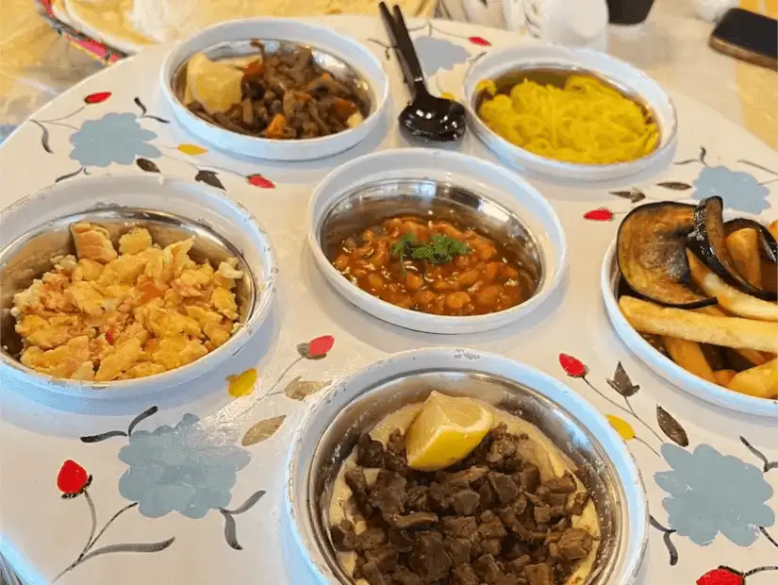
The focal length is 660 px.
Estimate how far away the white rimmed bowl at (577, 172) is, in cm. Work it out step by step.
Edge pixels: (463, 101), (677, 126)
True span ≈ 16.7 cm
Span in pixels = sqrt((677 - 463)^2 + (126 - 101)^2) = 215 px
Depth = focal length * true span / span in pixels = 660 * 16.7 / 215 = 51.3 cm
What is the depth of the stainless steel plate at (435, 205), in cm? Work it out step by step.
Edge pixels: (312, 222), (544, 259)
True span ≈ 15.7 cm
Span in pixels = sqrt((544 - 312)^2 + (259 - 222)^2) = 235 px
Depth = focal length * true span / span in pixels = 660 * 15.7 / 235 = 44.1 cm
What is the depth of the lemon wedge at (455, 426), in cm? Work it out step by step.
Edge pixels: (407, 430), (490, 429)
True span ≈ 3.7 cm
Span in pixels = sqrt((490 - 407)^2 + (430 - 429)^2) = 83 px
Depth = focal length * true span / span in pixels = 660 * 3.7 / 83 = 29.4 cm
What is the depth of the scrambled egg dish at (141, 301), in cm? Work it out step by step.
Edge pixels: (10, 310), (240, 311)
True span ≈ 11.9 cm
Span in pixels = sqrt((240 - 10)^2 + (311 - 310)^2) = 230 px
Depth = focal length * true span / span in pixels = 660 * 11.9 / 230 = 34.1 cm
